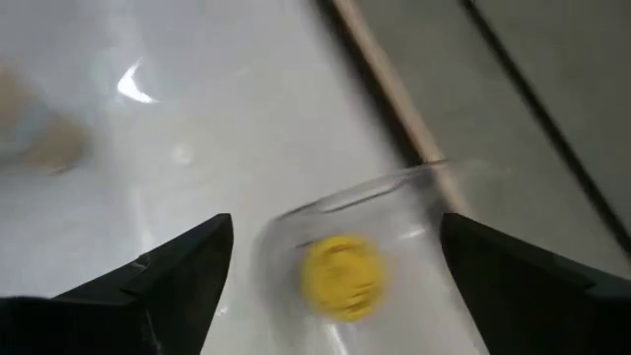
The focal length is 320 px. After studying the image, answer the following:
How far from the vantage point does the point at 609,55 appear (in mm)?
690

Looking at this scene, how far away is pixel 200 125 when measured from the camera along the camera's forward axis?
0.338 metres

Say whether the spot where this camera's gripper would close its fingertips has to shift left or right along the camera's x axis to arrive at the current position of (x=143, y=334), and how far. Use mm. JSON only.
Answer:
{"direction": "left", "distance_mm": 42}

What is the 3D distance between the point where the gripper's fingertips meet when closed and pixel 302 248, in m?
0.205

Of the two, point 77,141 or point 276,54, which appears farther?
point 276,54

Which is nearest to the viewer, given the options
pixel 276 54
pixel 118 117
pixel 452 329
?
pixel 452 329

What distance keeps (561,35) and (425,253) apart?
0.704m

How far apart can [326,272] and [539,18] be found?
2.721 ft

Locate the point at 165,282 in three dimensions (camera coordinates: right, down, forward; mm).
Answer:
(-31, 22, 66)

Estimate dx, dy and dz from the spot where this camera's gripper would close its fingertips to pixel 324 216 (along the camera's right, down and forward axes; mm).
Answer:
(1, 20, 209)

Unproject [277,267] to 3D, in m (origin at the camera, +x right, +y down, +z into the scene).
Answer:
(-0.033, 0.085, 0.300)

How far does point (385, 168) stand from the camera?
1.109 ft

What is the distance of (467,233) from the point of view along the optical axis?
92 millimetres

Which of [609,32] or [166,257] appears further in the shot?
[609,32]

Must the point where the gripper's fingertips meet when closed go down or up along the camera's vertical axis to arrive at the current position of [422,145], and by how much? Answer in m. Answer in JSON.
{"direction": "up", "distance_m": 0.052}

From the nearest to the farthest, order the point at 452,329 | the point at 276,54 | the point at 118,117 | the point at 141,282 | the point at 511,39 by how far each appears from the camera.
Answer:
the point at 141,282 → the point at 452,329 → the point at 118,117 → the point at 276,54 → the point at 511,39

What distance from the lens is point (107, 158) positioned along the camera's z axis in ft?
1.035

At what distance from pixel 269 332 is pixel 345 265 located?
13.4 cm

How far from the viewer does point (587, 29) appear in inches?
27.97

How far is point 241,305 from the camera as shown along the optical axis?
0.948 ft

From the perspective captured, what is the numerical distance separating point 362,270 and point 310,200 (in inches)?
5.33

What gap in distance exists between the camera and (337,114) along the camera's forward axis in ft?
1.161

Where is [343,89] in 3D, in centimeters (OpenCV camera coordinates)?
(3.4, -9.9, 36.4)

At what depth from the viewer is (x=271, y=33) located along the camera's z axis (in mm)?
381

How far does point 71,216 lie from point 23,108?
0.100 m

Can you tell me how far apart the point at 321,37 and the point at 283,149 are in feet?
0.494

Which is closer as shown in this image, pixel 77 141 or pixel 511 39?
pixel 77 141
